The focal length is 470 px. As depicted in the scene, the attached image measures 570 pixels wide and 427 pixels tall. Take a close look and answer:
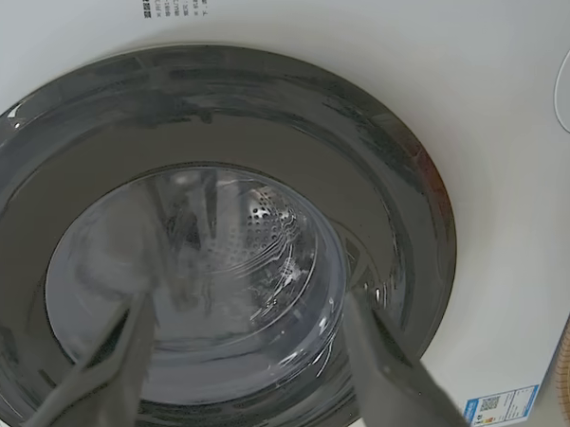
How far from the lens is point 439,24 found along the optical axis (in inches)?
17.31

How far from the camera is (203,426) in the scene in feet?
1.828

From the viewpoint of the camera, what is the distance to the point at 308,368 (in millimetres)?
555

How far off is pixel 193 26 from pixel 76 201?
0.175 m

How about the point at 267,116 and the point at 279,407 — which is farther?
the point at 279,407

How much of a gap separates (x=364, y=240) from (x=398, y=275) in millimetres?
58

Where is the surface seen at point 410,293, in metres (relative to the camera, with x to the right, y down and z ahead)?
(0.135, 0.086, 0.505)

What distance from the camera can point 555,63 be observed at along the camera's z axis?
0.482 meters

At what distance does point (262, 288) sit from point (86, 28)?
324 mm

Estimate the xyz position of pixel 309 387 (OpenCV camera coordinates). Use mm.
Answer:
(31, 215, 557)

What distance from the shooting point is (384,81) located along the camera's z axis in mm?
444

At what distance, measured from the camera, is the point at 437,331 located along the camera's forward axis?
1.933 ft

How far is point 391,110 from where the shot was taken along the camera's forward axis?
0.420 meters

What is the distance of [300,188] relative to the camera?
43.8 cm

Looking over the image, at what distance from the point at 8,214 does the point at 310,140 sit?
0.266 meters

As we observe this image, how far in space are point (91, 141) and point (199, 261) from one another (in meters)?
0.200

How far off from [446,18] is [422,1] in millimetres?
28

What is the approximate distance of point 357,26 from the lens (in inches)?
16.55

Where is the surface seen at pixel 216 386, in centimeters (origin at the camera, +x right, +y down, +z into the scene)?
(-8.7, 22.2, 56.9)
